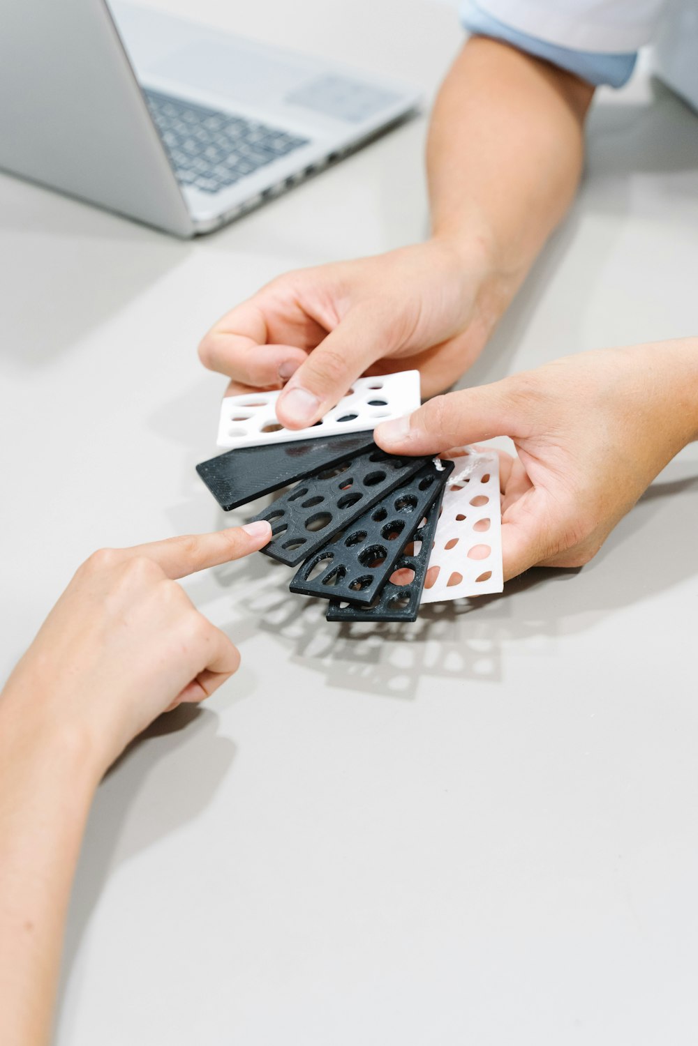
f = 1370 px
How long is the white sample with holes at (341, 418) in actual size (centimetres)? Best guess, 9.0 cm.
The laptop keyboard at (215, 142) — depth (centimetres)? Depth: 81.2 cm.
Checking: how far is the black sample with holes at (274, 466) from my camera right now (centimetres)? That's 57.9 cm.
